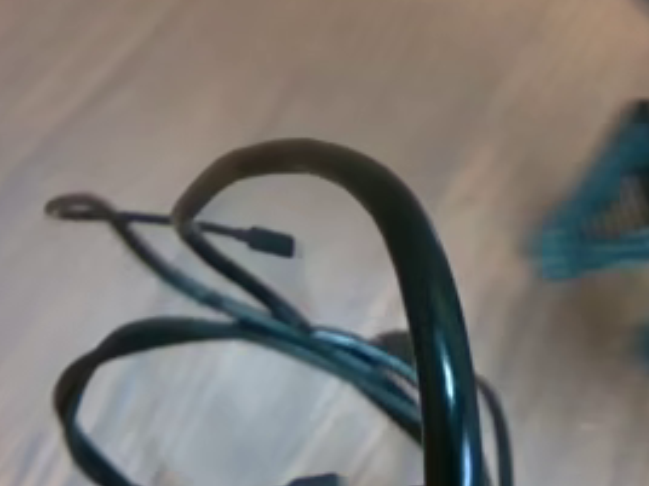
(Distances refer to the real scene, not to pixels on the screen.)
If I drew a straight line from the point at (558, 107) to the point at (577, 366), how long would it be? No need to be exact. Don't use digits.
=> Eighteen centimetres.
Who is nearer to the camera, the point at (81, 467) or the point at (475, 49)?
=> The point at (81, 467).
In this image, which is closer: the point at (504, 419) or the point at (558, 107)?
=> The point at (504, 419).
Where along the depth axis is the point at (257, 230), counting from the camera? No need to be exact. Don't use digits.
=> Forty-eight centimetres.
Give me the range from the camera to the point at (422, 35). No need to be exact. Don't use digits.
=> Fifty-three centimetres.
